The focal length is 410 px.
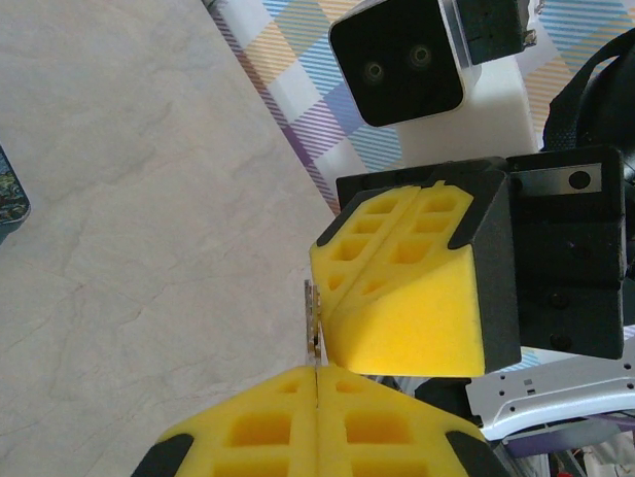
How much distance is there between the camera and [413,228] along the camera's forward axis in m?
0.116

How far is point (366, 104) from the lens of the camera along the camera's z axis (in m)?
0.155

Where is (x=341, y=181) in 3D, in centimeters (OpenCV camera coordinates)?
(1.0, -2.5, 17.6)

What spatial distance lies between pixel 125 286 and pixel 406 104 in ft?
1.031

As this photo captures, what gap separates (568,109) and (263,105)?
619 millimetres

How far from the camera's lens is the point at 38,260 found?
0.318m

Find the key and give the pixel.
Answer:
(312, 333)

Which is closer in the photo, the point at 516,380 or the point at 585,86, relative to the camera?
the point at 585,86

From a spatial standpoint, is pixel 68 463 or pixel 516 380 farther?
pixel 516 380

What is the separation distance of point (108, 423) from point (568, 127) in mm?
355

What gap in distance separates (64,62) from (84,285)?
0.850 feet

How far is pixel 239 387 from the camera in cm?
41.1

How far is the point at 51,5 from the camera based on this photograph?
0.450 metres

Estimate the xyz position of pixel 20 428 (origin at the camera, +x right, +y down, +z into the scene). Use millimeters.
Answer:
(-196, 125, 263)

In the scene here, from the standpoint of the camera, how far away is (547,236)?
0.135 meters

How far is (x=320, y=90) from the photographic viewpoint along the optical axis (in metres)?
0.769

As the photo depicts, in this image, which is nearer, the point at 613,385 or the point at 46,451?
the point at 46,451

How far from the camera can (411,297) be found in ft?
0.314
